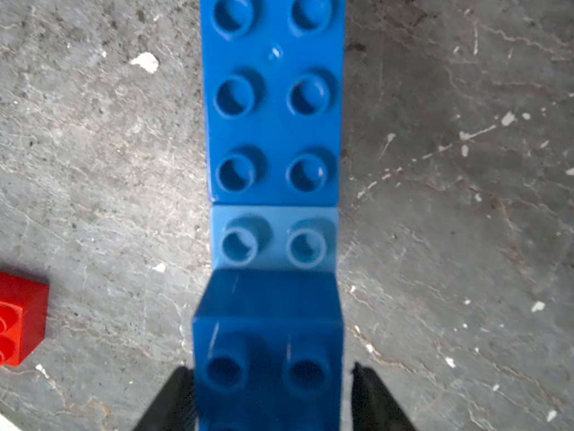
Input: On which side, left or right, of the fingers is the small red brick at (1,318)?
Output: left
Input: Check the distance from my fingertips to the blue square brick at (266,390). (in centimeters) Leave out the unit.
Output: 1.5
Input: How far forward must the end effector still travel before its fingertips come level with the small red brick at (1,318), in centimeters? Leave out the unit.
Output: 5.8
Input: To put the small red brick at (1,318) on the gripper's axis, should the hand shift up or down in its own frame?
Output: down
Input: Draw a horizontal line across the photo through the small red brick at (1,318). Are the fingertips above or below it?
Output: below
